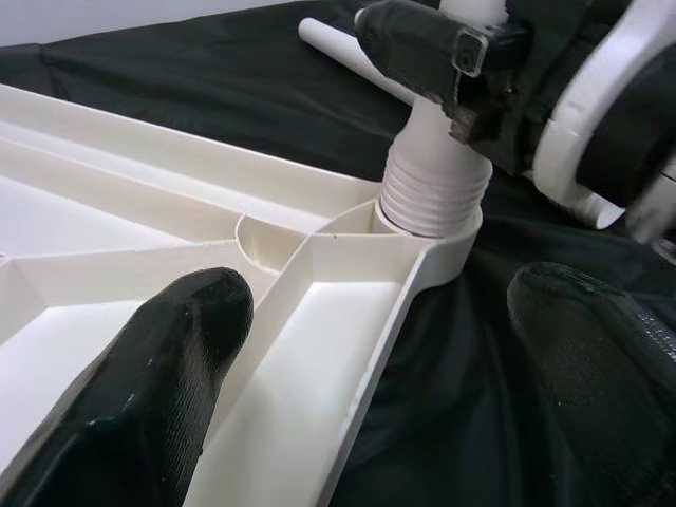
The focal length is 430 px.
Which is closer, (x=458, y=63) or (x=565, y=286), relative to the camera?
(x=565, y=286)

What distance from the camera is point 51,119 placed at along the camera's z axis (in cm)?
30.0

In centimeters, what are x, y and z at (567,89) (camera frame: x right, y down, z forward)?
(5.8, -4.2, 11.0)

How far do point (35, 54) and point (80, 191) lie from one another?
0.254 metres

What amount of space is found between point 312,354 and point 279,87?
290 millimetres

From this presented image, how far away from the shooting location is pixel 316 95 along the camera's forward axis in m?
0.377

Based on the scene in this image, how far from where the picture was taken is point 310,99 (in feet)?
1.214

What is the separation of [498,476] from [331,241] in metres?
0.115

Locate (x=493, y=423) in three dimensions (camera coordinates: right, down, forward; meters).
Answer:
(0.060, 0.069, 0.172)

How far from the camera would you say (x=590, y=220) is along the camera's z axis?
0.845 feet

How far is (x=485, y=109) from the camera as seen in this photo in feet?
0.409

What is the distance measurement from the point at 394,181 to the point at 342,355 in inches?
3.30

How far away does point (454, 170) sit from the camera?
0.184m

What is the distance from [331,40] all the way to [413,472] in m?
0.381

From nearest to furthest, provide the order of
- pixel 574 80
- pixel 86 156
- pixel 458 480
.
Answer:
pixel 574 80, pixel 458 480, pixel 86 156

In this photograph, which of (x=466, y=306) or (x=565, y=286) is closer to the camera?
(x=565, y=286)

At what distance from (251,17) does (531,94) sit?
1.658ft

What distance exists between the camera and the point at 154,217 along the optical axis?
0.776 ft

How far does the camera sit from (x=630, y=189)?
11.2 centimetres

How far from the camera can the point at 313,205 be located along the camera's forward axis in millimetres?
252

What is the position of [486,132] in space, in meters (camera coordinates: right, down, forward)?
(0.044, -0.037, 0.131)

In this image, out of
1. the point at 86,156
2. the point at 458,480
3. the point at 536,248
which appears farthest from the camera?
the point at 86,156
